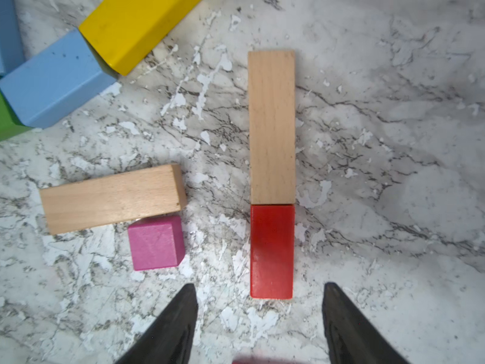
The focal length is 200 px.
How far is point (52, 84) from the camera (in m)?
0.125
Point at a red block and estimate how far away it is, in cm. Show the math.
Position in the image: (272, 217)
Endpoints: (271, 299), (273, 205)
Span in pixels = sqrt((273 - 271)^2 + (299 - 205)^2) = 94 px
Real span: about 6.0 cm
Depth = focal length * real span / span in pixels = 200 * 6.0 / 94 = 12.8 cm
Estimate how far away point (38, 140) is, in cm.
14.4
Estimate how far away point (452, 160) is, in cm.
14.6
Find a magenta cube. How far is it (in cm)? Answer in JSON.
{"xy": [156, 239], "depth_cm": 13.5}
